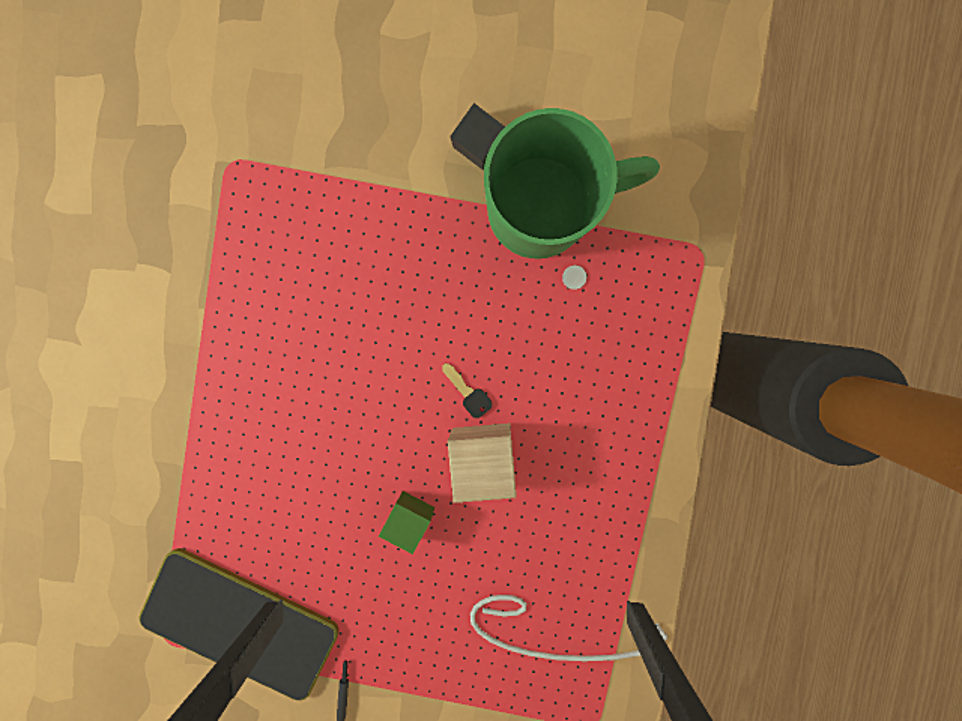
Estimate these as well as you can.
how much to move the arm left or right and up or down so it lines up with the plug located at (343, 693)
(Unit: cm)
11.1 centimetres left, 23.6 centimetres down

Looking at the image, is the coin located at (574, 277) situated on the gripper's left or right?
right

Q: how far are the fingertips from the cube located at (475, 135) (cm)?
about 33.5 centimetres

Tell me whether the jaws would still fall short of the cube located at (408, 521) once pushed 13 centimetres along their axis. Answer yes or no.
yes

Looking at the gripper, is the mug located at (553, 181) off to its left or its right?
right

